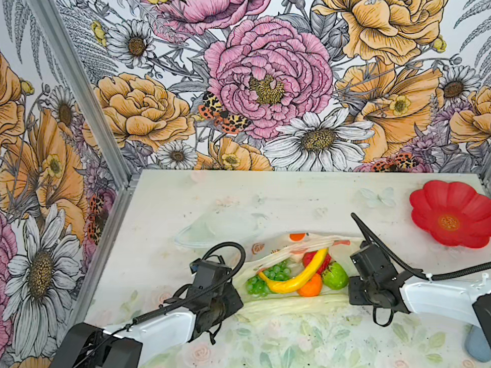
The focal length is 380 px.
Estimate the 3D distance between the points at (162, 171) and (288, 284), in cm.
62.6
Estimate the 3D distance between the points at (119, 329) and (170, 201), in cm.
72.2
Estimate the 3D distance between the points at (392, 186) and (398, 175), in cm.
9.8
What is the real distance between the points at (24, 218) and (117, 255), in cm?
28.3
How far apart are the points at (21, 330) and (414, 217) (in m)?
0.987
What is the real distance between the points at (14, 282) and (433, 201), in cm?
107.8
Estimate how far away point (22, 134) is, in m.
0.809
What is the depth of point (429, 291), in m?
0.625
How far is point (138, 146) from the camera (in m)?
1.192
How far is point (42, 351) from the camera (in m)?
0.869
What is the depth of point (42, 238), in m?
0.873
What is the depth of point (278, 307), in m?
0.910
